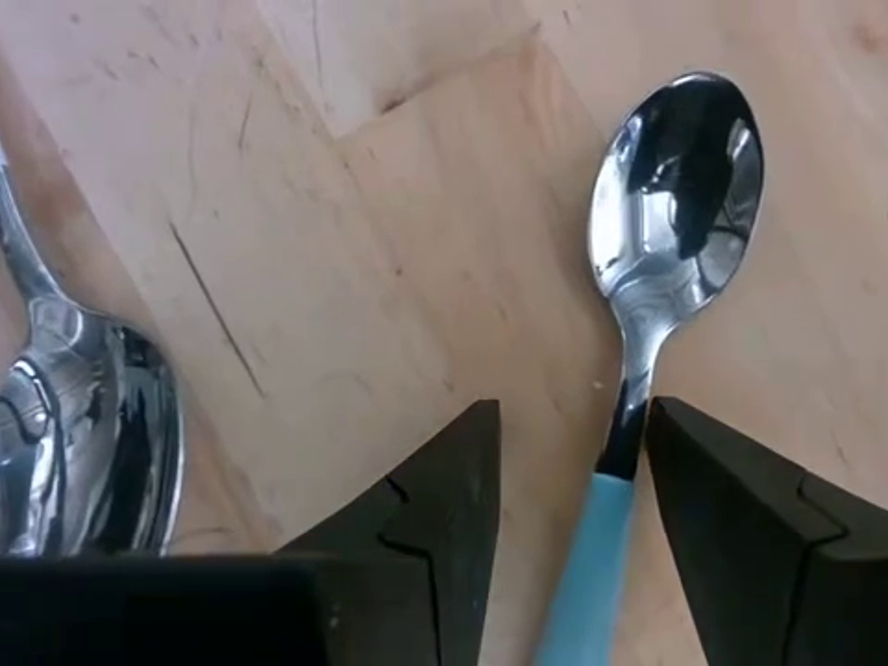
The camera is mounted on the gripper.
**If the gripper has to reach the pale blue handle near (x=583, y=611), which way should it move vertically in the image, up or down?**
Down.

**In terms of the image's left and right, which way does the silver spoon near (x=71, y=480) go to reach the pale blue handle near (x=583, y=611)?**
Right.

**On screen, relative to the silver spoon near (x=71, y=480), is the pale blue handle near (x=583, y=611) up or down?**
Down.

